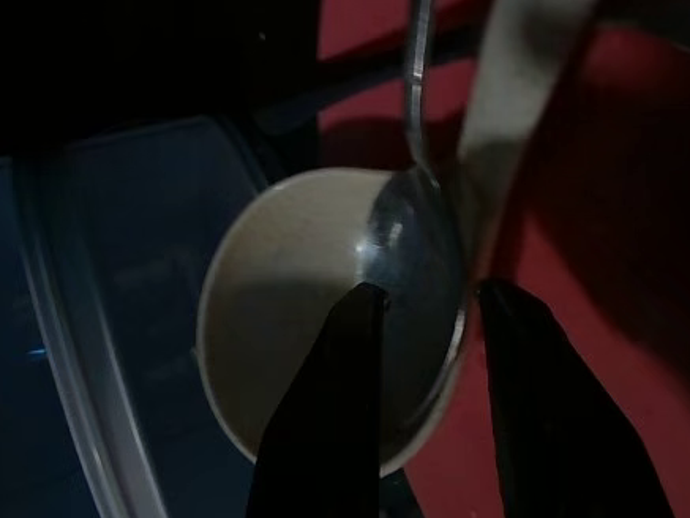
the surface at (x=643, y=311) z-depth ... 4 inches.
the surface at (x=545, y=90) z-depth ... 4 inches.
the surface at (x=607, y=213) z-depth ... 4 inches.
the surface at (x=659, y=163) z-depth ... 4 inches.
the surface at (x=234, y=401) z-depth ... 6 inches.
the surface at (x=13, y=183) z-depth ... 10 inches.
